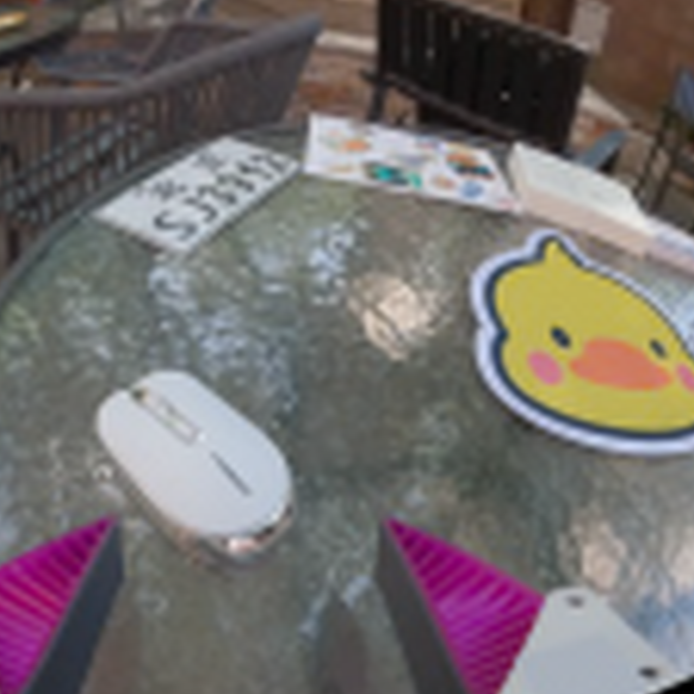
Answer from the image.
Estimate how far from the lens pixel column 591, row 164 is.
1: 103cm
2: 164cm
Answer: 1: 103cm
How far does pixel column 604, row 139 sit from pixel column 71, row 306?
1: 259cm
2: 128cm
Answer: 2: 128cm
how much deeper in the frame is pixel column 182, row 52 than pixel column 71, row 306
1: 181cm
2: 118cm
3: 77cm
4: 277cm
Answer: 3: 77cm
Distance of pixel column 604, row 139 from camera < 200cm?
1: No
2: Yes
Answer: 2: Yes
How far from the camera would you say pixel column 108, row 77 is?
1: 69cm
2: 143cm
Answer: 2: 143cm
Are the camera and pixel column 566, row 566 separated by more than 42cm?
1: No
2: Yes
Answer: 1: No
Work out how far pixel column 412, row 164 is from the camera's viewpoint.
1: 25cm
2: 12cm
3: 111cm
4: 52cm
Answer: 4: 52cm
